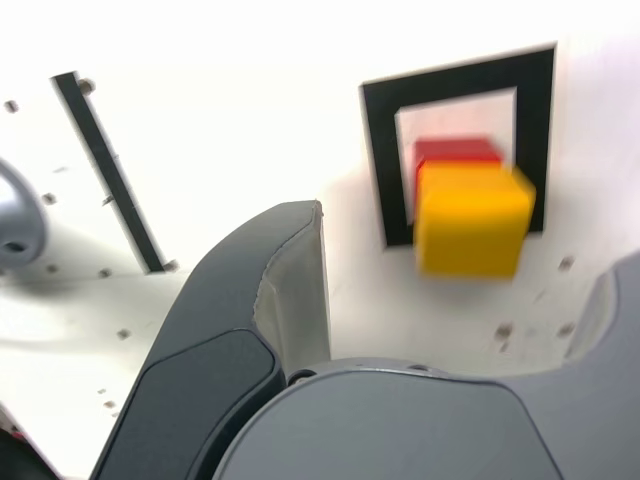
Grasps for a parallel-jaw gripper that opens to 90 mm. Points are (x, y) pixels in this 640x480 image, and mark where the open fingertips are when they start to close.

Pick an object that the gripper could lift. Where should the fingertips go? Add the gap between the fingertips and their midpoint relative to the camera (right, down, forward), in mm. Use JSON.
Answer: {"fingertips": [[394, 204], [535, 208]], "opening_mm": 64, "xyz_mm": [69, -16, 185]}

